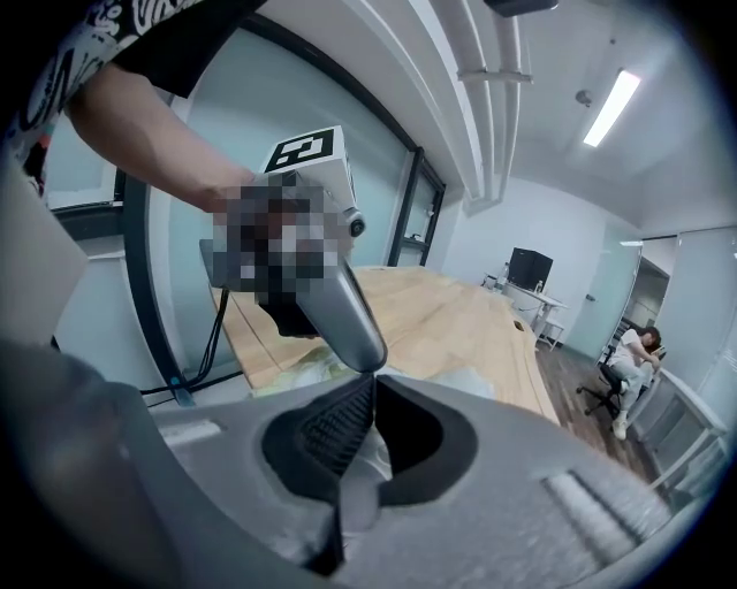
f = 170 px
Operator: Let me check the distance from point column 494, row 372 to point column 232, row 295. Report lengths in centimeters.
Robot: 54.4
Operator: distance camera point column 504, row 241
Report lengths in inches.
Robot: 98.7
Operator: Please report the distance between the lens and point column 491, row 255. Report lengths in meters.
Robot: 2.671
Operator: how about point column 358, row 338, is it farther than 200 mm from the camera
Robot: No
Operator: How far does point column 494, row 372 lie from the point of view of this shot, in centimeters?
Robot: 26.6
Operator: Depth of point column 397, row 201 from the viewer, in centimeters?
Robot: 150.6
